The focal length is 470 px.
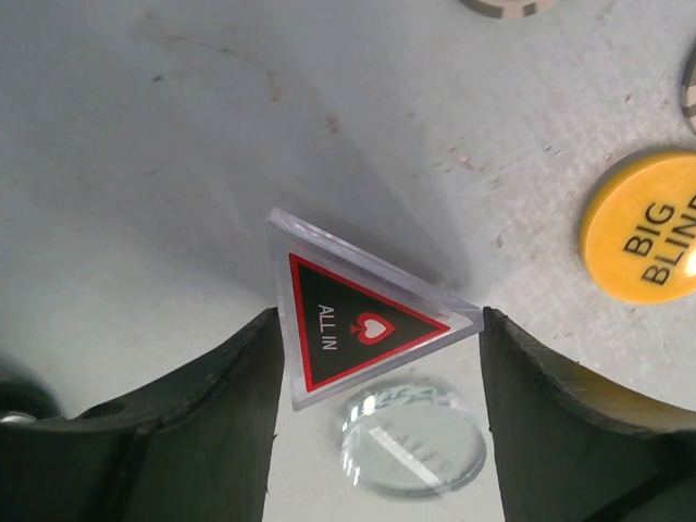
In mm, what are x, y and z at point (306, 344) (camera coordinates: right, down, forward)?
(-13, 26, 147)

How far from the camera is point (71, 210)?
151 millimetres

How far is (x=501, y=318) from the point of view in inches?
4.98

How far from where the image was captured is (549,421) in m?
0.08

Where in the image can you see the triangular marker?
(356, 326)

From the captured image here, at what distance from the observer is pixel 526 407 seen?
0.308 ft

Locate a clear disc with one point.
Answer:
(411, 437)

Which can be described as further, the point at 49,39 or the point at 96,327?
the point at 96,327

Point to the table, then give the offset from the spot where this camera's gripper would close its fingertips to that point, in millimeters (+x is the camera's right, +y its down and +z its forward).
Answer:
(143, 129), offset (-69, -55, -12)

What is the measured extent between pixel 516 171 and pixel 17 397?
18.7 cm

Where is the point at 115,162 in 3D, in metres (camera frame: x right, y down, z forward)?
(-0.067, -0.029, 0.142)

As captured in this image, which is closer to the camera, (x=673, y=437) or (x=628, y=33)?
(x=673, y=437)

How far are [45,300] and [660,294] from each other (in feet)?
0.68

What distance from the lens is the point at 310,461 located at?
0.20 metres

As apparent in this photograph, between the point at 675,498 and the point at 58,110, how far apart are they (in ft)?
0.53

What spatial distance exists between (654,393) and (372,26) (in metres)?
0.17

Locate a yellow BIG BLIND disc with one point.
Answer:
(665, 226)

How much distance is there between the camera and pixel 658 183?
0.13 meters

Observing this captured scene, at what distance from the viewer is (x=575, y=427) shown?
6.9 cm

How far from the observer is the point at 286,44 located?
0.12m

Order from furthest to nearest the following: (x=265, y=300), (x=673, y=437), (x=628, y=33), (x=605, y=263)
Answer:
(x=265, y=300) → (x=605, y=263) → (x=628, y=33) → (x=673, y=437)
